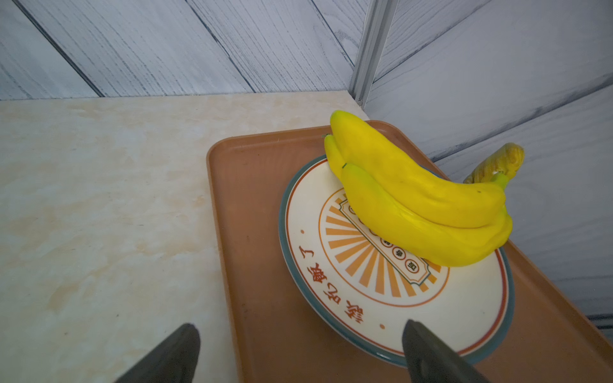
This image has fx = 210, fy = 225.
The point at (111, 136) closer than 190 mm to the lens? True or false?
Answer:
False
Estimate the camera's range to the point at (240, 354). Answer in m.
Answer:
0.134
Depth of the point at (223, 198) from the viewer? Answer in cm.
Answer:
21.1
